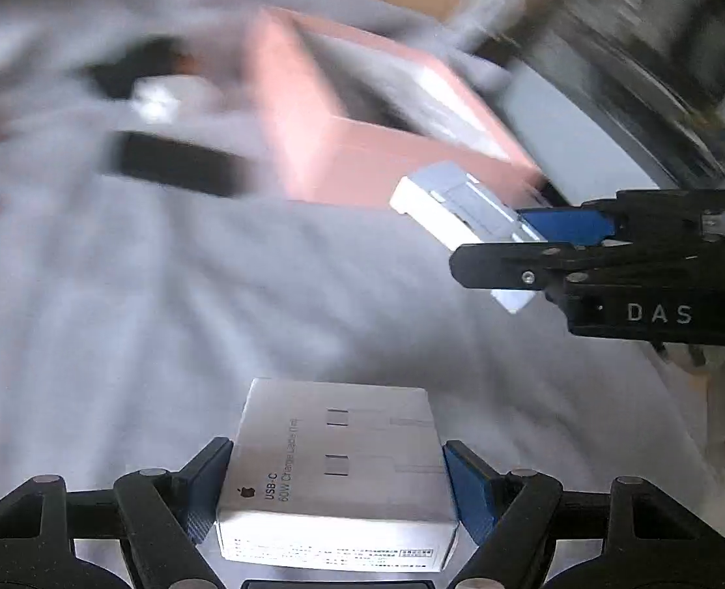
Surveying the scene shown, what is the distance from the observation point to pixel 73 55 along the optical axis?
0.292 meters

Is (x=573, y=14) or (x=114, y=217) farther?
(x=573, y=14)

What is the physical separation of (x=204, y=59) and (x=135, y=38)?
7.3 cm

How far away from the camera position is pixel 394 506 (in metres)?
0.111

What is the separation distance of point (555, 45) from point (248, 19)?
0.353m

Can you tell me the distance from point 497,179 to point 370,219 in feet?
0.364

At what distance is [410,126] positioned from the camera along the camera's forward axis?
43.2cm

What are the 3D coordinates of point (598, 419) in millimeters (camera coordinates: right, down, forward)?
(164, 83, 301)

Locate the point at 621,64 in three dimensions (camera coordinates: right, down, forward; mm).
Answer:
(266, -239, 409)

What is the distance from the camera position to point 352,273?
291mm

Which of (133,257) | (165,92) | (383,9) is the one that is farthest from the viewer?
(383,9)

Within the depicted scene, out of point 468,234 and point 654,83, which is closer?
point 468,234

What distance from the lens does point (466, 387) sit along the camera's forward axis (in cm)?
26.5

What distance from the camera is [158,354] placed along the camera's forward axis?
0.642 feet

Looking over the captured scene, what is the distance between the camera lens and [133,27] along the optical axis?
31.2 centimetres

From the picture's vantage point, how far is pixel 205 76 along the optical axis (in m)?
0.376

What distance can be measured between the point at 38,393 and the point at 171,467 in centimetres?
6.2

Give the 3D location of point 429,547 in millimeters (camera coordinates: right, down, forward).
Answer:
(18, 63, 110)

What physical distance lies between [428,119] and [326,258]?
219 mm

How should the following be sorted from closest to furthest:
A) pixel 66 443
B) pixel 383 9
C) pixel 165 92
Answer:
pixel 66 443 → pixel 165 92 → pixel 383 9

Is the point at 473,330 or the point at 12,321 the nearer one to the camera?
the point at 12,321

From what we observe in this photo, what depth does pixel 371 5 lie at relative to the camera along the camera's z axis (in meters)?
0.423

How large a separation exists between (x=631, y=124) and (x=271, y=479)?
1.527 feet
